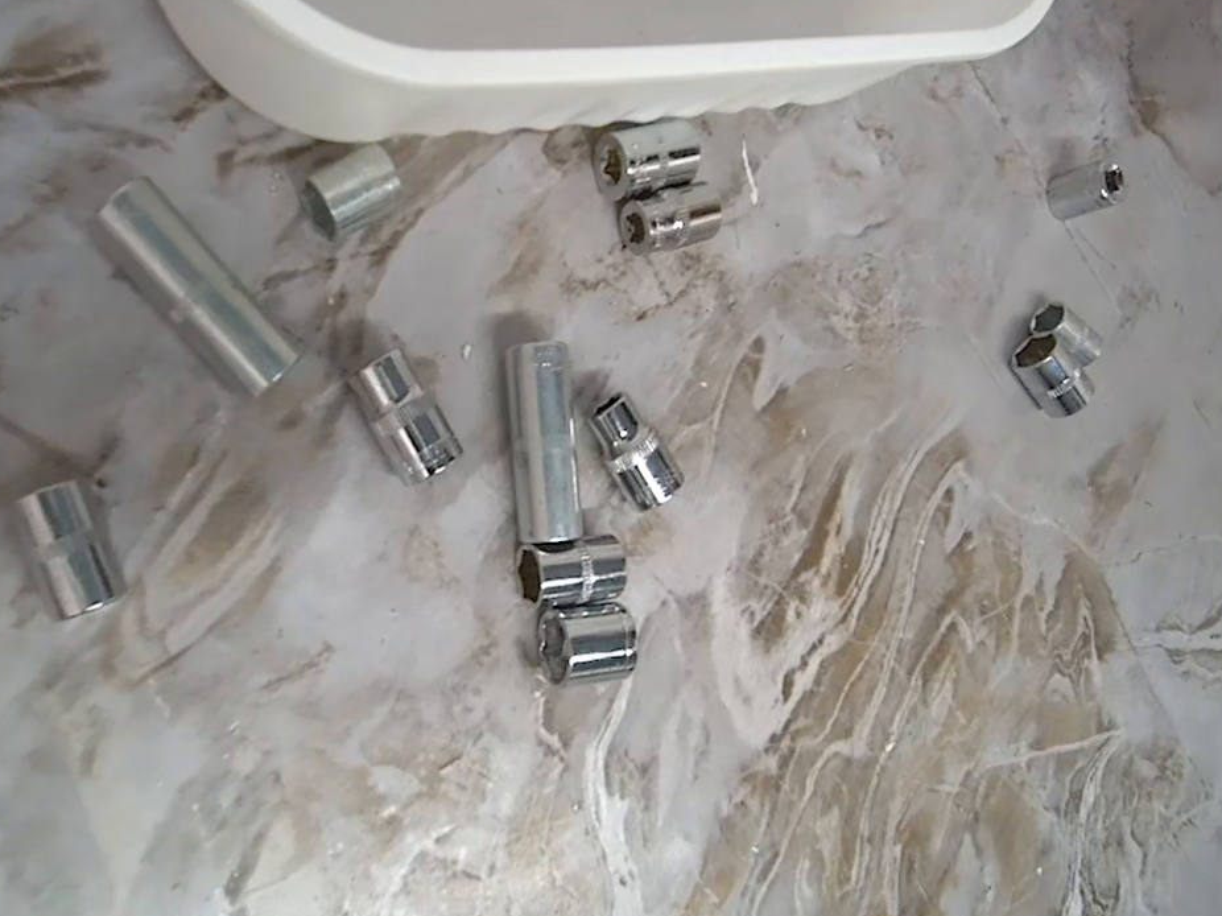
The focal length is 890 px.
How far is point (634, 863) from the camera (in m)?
0.249
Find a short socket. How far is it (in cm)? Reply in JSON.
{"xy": [589, 639], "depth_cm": 22.5}
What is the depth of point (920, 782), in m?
0.298
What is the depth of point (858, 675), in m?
0.287
